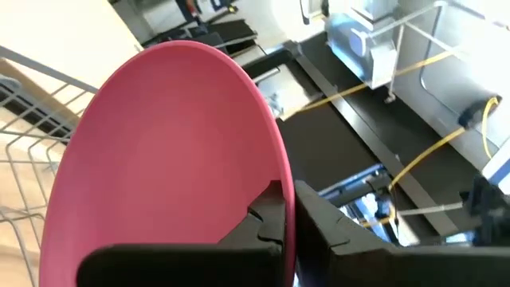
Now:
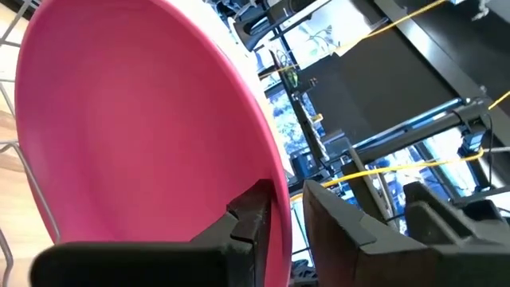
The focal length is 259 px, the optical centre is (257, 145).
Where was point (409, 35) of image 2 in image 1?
[341, 110]
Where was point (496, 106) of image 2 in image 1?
[407, 172]
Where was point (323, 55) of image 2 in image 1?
hidden
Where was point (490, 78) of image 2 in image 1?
[402, 149]
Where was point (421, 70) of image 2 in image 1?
[351, 139]
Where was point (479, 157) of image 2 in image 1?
[390, 220]
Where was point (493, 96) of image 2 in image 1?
[404, 163]
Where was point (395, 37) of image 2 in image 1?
[330, 111]
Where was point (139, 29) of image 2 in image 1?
[117, 151]
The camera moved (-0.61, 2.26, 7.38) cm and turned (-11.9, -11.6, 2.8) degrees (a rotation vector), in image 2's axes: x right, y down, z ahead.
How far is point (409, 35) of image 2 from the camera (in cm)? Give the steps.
In image 1: (341, 110)
Lens distortion: small
With the camera's turn undone = (341, 110) rotated by (11.9, 11.6, -2.8) degrees = (407, 40)
Disparity in y = 40 - 35 = 5 px, too small to triangulate
Depth by eye: about 299.0 cm
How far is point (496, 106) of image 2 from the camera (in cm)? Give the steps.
In image 1: (407, 172)
Lens distortion: small
With the camera's turn undone = (407, 172) rotated by (11.9, 11.6, -2.8) degrees = (488, 108)
Disparity in x = 488 - 496 = -8 px, too small to triangulate
Depth by eye: about 245.2 cm
